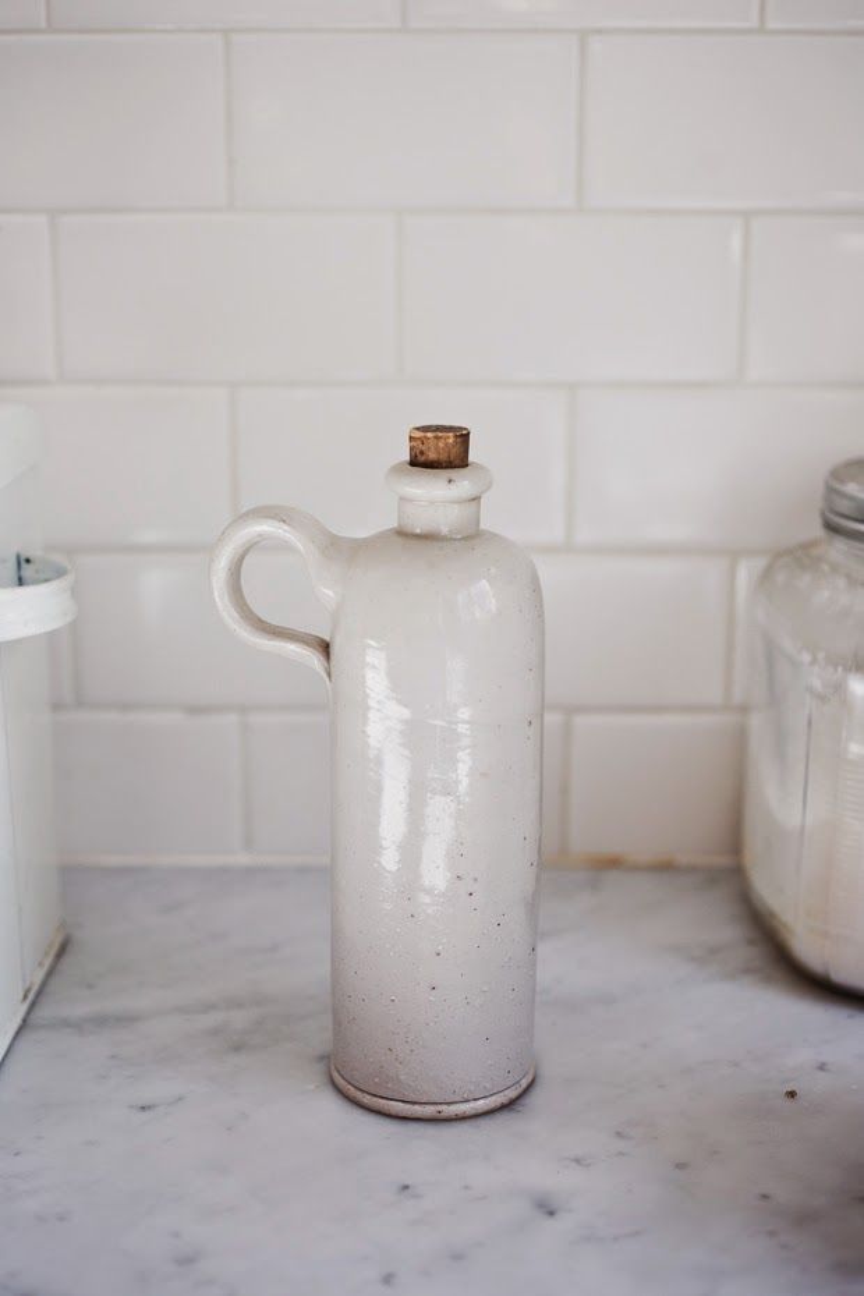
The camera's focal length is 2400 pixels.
[request] How far are the subway tile at (404, 121) and the jug handle at (317, 563) from each other in inches? Digits only.
[reply] 11.3
[request] How far is the jug handle from where the picture was taken in inches? Digits only.
[reply] 38.6
[request] Say the depth of the jug neck at (439, 499). (in inches) Digits only.
[reply] 37.9
[request] Which has the larger depth value, the point at (275, 804) or the white ceramic jug?
[reply] point at (275, 804)
